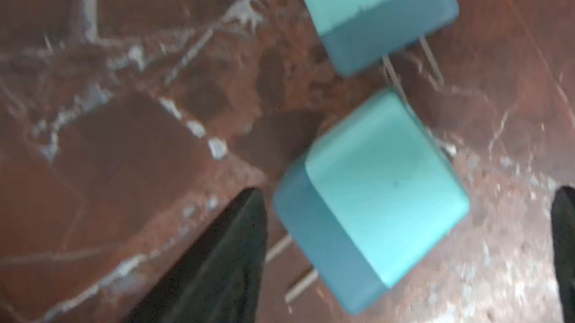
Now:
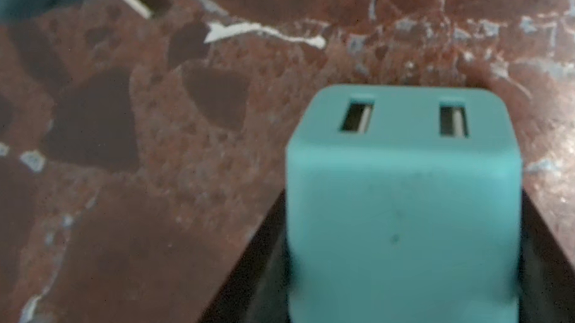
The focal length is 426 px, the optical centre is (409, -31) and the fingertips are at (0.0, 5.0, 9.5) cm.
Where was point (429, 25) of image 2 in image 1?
[519, 168]
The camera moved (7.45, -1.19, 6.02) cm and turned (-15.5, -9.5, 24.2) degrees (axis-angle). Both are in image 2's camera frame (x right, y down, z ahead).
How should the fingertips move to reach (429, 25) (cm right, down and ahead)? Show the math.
Same point in image 1: (519, 168)
Lens distortion: small
Without the rotation = (519, 168) rotated by (15.5, 9.5, -24.2) degrees = (636, -23)
Disparity in x = 636 - 429 = 207 px
Pixels from centre = 636 - 409 = 227 px
Depth = (focal length × move right - pixels from centre × move ahead) / disparity = (426 × 7.45 - 227 × 6.02) / 207 = (3173.7 - 1366.54) / 207 = 1807.16 / 207 = 8.7 cm
Right of the camera = (x - centre x) × depth / focal length = (429 - 409) × 8.7 / 426 = 0.4 cm
Down from the camera = (y - centre y) × depth / focal length = (25 - (-31)) × 8.7 / 426 = 1.1 cm
Offset = (right, down, depth) - fingertips = (0.4, 1.1, 8.7) - (0.0, 5.0, 9.5) = (0.4, -3.9, -0.8) cm
Would the fingertips close on that exact spot? no
